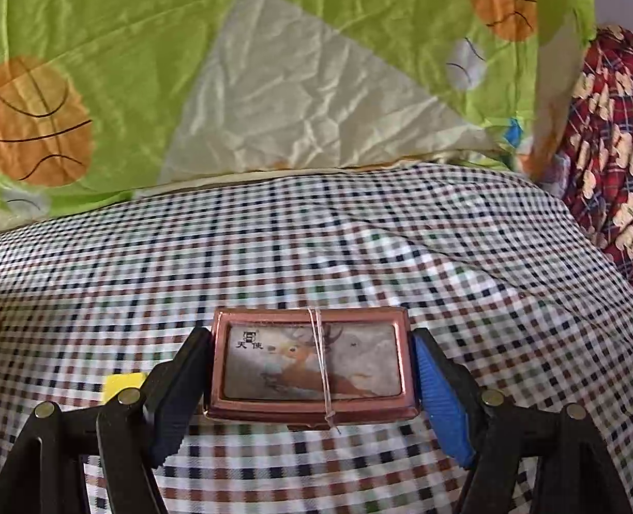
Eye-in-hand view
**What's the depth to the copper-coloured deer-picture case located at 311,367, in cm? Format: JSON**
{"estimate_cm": 10}

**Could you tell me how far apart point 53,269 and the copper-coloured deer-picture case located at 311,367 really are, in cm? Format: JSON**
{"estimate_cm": 28}

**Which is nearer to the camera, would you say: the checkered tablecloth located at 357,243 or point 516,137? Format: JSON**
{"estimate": "checkered tablecloth located at 357,243"}

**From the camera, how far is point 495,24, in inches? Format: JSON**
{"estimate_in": 10}

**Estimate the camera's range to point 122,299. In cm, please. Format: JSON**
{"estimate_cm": 21}

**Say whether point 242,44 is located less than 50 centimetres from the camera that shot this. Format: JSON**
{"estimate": true}

